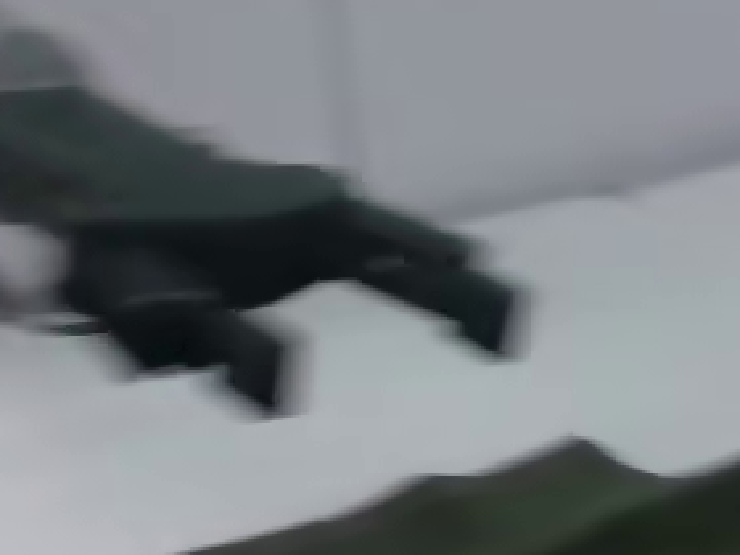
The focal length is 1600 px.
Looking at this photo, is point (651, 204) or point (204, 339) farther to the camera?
point (651, 204)

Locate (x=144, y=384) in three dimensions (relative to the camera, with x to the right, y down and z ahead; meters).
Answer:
(-0.110, 0.052, 0.773)

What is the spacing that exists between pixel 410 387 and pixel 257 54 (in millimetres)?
247

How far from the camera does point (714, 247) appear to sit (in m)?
0.87

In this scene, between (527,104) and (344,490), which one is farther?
(527,104)

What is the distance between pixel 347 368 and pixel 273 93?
20.7 centimetres

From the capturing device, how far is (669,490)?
602mm

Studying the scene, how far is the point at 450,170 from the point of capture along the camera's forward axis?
95.8cm

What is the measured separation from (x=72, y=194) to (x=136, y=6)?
45.0 centimetres

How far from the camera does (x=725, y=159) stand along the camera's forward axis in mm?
1019

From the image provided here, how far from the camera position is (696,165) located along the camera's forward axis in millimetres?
1012

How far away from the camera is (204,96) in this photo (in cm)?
89.2

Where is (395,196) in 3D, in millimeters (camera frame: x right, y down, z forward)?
(15, -48, 951)

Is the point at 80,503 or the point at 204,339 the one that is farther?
the point at 80,503

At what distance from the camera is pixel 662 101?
0.99 metres

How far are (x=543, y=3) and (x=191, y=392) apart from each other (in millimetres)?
338

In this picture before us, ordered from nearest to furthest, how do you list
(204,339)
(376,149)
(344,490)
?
(204,339)
(344,490)
(376,149)

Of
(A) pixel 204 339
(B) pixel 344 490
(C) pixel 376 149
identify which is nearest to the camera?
(A) pixel 204 339

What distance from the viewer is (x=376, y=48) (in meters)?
0.92

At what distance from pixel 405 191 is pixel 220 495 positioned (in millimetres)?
335

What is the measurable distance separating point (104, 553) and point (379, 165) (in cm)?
37.8

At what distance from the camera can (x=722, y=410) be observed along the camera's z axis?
685 mm

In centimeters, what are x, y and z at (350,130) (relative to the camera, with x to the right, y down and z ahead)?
(-1.2, -8.5, 92.8)
